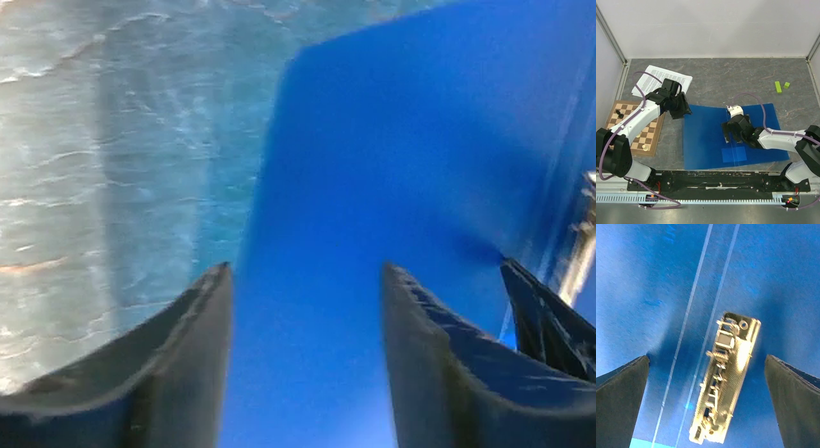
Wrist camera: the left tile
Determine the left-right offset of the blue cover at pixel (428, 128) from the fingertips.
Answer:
0.058 metres to the right.
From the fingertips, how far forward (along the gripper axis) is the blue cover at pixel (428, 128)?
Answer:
0.119 metres.
